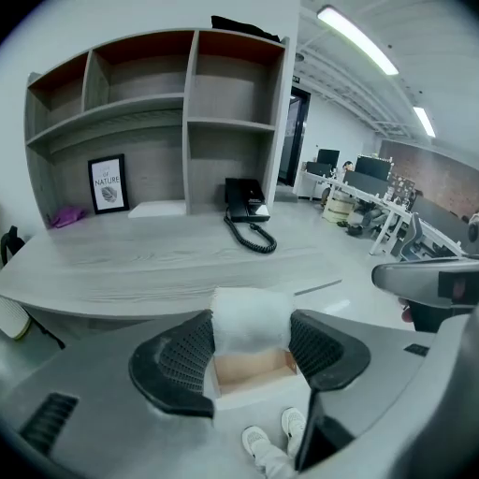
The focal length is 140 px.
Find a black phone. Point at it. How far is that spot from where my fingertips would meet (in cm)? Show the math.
Where the fingertips would meet: at (258, 303), depth ≈ 11.0 cm
Black phone: at (244, 196), depth ≈ 43.7 cm
Forward = object depth − fingertip depth = 43.7 − 11.0 = 32.7 cm
Right of the fingertips ≈ -2.2 cm
Down from the fingertips ≈ -18.7 cm
Straight-line distance = √(forward² + right² + down²) = √(32.7² + (-2.2)² + (-18.7)²) = 37.7 cm
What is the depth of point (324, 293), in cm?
109.2
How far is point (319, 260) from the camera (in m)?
0.29
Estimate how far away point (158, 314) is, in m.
0.16
